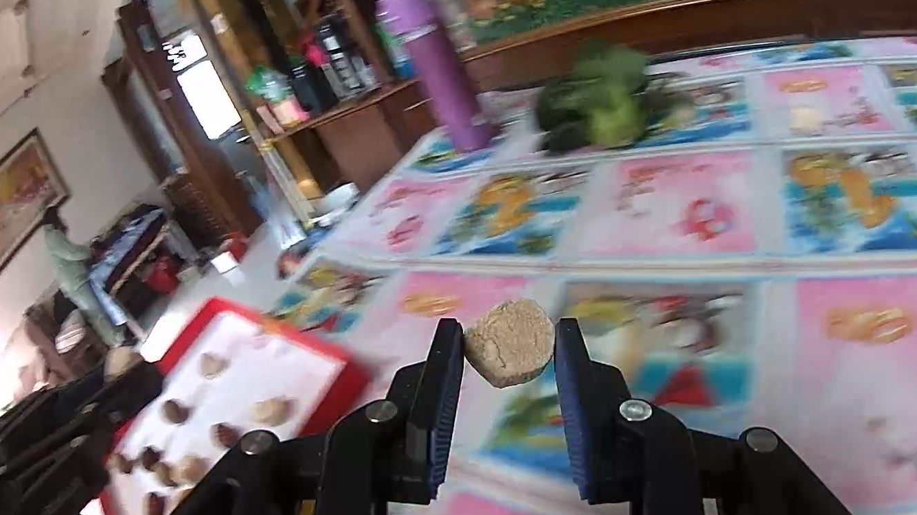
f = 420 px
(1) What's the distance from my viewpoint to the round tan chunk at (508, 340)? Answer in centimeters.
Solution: 11.9 centimeters.
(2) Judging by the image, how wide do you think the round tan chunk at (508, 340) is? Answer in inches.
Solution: 1.0 inches.
